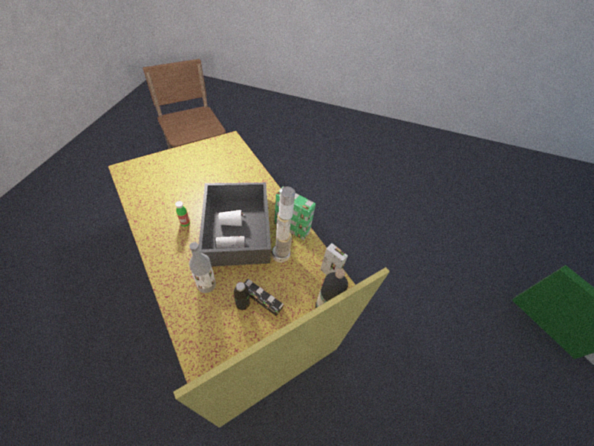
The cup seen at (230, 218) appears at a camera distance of 1.41 m.
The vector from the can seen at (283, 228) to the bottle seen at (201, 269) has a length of 0.34 m.
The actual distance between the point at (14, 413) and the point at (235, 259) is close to 1.47 m.
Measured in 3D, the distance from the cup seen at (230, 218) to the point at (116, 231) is 1.36 m.
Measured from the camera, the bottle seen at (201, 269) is 1.10 m away.
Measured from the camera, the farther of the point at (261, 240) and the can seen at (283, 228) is the point at (261, 240).
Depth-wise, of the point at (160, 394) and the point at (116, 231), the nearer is the point at (160, 394).
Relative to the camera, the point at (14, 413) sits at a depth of 1.55 m.
